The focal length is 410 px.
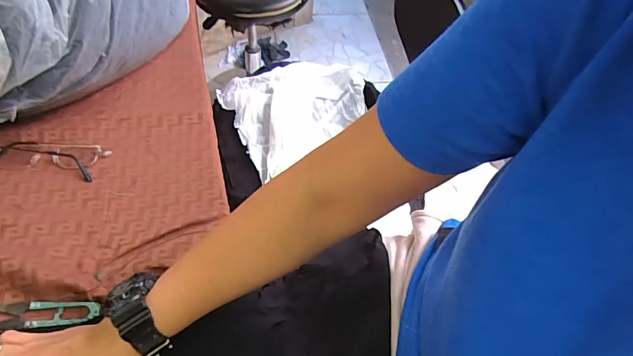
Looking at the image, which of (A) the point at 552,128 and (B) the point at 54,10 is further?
(B) the point at 54,10

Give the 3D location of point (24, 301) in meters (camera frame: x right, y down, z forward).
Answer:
(-0.291, 0.123, 0.393)

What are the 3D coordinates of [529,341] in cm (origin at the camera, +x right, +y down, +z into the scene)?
(12.8, 9.8, 25.8)

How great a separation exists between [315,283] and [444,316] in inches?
7.97

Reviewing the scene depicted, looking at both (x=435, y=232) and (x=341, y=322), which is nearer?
(x=341, y=322)

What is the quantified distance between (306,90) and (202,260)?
1.599 ft

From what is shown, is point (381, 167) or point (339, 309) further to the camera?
point (339, 309)

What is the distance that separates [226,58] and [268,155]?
0.96 meters

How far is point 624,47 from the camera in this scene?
189 millimetres

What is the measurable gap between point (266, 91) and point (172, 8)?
0.725ft

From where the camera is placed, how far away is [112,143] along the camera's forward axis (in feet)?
1.67

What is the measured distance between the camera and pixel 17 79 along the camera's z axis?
0.40m

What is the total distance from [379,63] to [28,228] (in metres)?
1.43

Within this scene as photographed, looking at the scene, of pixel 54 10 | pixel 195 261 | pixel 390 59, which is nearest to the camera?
pixel 195 261

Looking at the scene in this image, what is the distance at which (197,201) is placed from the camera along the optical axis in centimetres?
48.0

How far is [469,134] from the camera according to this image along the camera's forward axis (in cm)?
26.0

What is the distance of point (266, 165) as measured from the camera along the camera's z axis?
680 millimetres

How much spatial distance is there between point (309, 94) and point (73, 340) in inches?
21.44

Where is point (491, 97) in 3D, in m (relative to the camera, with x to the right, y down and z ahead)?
(0.101, -0.047, 0.241)

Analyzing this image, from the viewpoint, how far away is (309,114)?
743 millimetres

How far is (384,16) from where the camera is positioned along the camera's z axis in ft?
5.92

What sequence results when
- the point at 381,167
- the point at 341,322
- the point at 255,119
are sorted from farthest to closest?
the point at 255,119 > the point at 341,322 > the point at 381,167

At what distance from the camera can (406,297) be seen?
504mm
